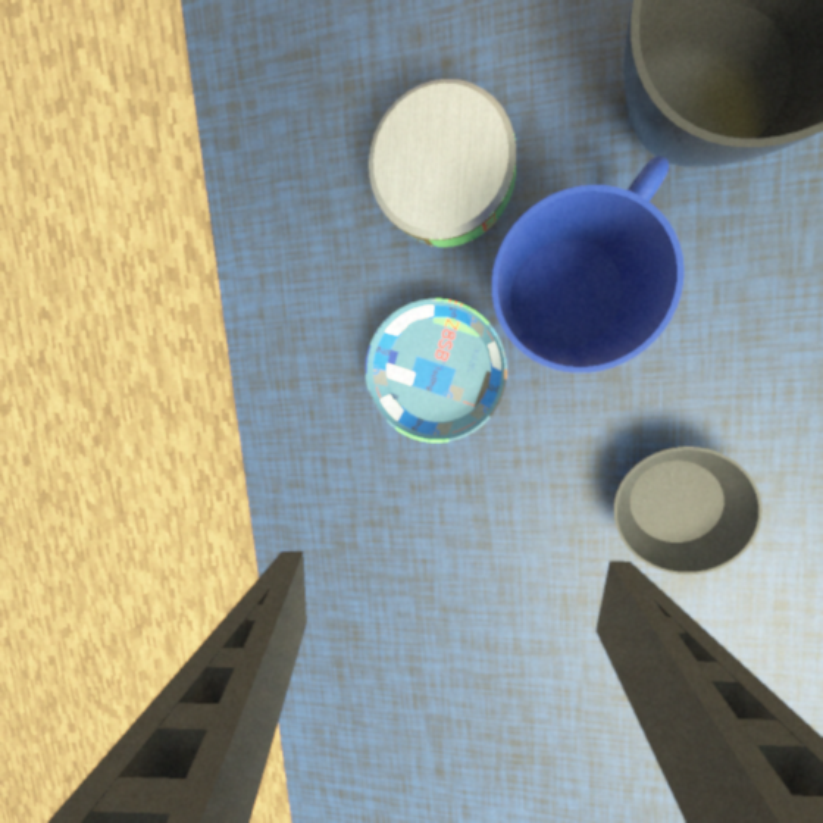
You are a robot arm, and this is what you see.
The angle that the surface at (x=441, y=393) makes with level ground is 0°.
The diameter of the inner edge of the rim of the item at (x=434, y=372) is 89 millimeters.
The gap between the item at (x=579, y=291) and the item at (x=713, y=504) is 69 millimeters.
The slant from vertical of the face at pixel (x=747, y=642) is 90°.
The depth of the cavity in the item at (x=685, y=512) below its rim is 18 millimeters.
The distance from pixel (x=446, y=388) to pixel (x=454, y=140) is 146 millimeters.
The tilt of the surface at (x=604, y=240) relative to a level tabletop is 82°.
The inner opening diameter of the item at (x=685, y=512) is 77 millimeters.
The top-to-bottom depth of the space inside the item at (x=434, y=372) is 16 millimeters.
